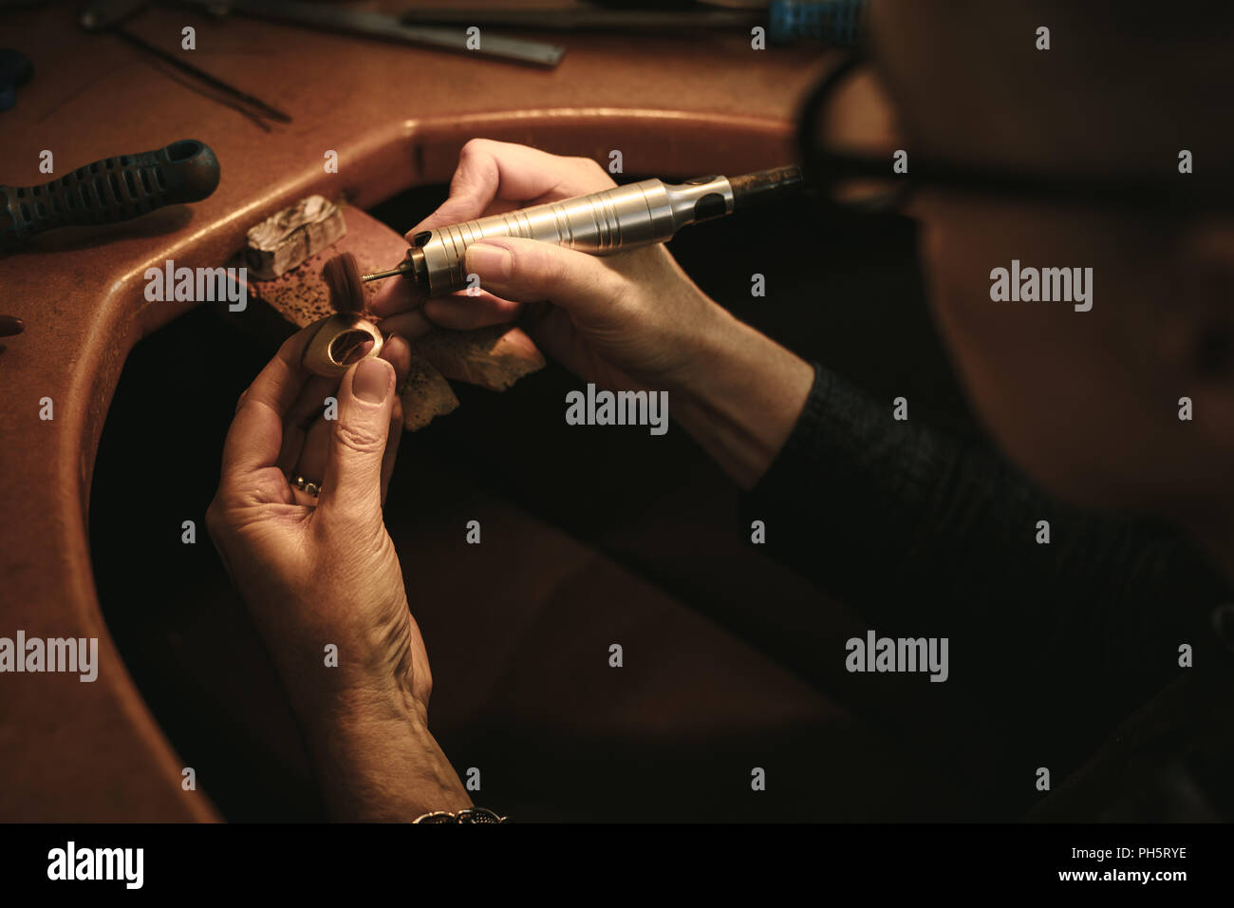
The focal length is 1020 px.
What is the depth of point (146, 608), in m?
0.392
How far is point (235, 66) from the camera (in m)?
0.421
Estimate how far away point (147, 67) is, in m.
0.414
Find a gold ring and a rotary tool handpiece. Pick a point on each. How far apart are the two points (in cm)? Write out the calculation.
Gold ring: pixel (329, 345), depth ≈ 32.8 cm
Rotary tool handpiece: pixel (592, 222), depth ≈ 32.8 cm
Difference in the image plane ≈ 9.4 cm
Depth difference = 32.8 − 32.8 = 0.0 cm
Total distance = √(difference in the image plane² + depth difference²) = √(9.4² + 0.0²) = 9.4 cm
